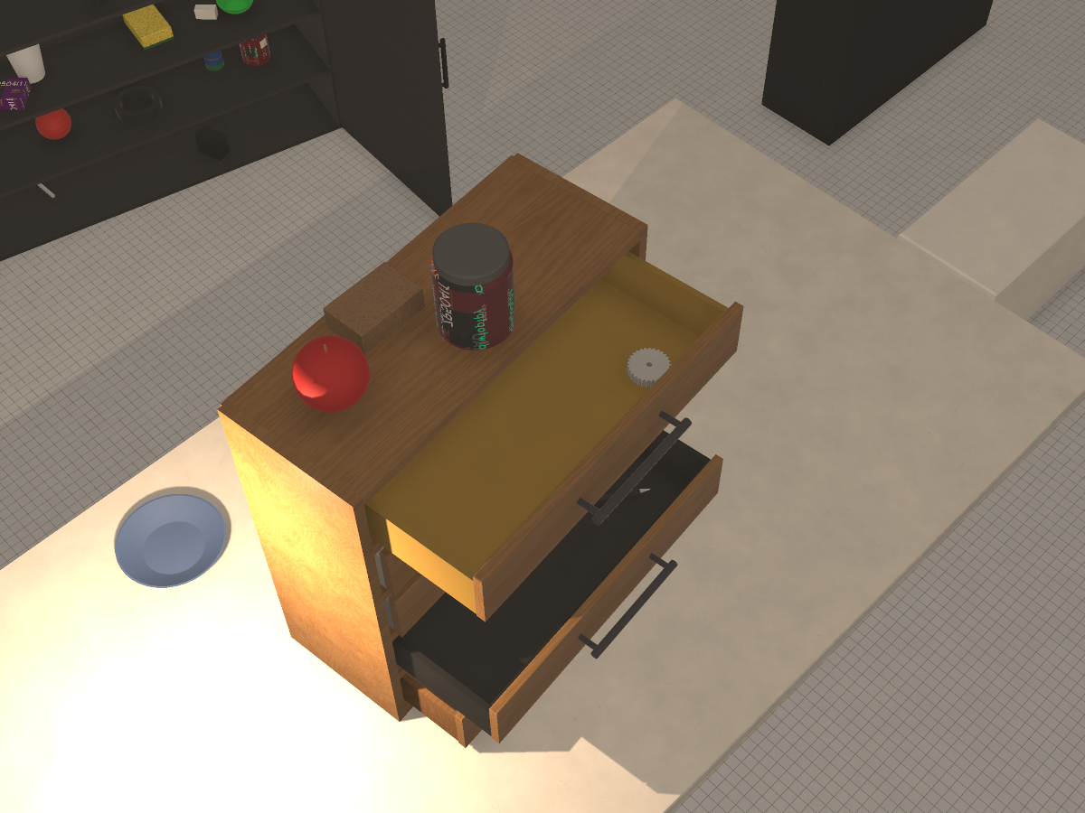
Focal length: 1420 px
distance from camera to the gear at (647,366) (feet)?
It's roughly 5.5 ft from the lens.

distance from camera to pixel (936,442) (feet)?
It's roughly 7.0 ft from the lens.

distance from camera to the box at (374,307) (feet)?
It's roughly 5.1 ft from the lens.

